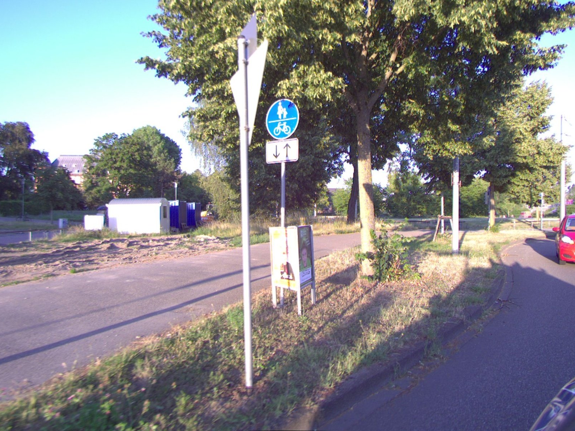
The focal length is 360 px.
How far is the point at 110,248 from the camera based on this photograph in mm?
12692

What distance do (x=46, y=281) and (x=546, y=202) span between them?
50.7 m

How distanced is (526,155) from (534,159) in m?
3.11

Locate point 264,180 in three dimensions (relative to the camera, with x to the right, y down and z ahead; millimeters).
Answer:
(-1237, -1803, 18944)

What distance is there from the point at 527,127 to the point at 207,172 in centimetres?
2035

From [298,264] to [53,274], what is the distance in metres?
5.73

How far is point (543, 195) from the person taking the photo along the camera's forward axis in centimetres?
3979

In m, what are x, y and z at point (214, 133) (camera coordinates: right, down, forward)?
(-1.60, -1.71, 7.73)

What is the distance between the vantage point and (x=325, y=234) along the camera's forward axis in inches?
786

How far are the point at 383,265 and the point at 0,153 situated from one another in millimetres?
77160

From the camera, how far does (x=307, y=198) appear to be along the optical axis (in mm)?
20861

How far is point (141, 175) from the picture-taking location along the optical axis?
223ft

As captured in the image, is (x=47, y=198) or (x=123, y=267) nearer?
(x=123, y=267)

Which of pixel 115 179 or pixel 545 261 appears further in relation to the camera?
pixel 115 179

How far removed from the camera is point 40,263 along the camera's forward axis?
8.98m

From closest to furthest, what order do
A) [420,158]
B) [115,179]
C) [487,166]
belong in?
[420,158], [487,166], [115,179]

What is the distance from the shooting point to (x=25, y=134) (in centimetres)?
6252

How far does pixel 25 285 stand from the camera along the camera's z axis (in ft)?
22.2

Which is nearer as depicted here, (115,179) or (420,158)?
(420,158)

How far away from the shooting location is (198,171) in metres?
27.5

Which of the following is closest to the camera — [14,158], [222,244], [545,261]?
[545,261]

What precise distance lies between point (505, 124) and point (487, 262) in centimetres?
1391

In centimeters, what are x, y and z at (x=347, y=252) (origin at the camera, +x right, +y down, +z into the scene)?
(196, 116, 1161)
